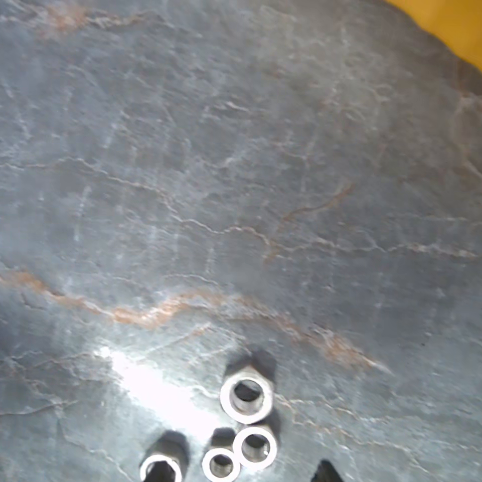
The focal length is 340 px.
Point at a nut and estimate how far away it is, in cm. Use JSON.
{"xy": [248, 388], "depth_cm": 14.6}
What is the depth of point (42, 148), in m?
0.135
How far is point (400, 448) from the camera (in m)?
0.148
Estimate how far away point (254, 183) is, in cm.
13.3
